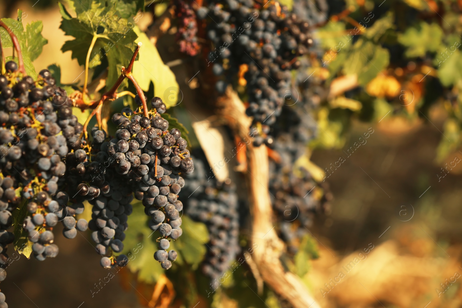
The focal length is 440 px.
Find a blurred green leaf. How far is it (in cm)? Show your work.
Position in the image: (155, 72)
Edges: (135, 27), (173, 105)
Span in the image = sqrt((173 - 135)**2 + (105 - 27)**2) = 87 px
Real span ~ 10.5 cm
Depth = focal length * real span / span in the image = 440 * 10.5 / 87 = 53.1 cm
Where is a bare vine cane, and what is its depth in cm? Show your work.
Position in the image: (113, 94)
Edges: (80, 137), (141, 44)
Span in the image = sqrt((141 - 80)**2 + (137 - 44)**2) = 111 px
Real span ~ 11.6 cm
Depth = focal length * real span / span in the image = 440 * 11.6 / 111 = 46.0 cm
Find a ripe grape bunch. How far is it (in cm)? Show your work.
Position in the image: (153, 168)
Edges: (136, 98), (171, 265)
Span in the image = sqrt((171 - 136)**2 + (265 - 98)**2) = 171 px
Real span ~ 16.7 cm
Depth = focal length * real span / span in the image = 440 * 16.7 / 171 = 43.0 cm
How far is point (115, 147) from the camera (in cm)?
42.2
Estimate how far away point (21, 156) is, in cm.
41.8
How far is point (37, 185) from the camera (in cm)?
42.4
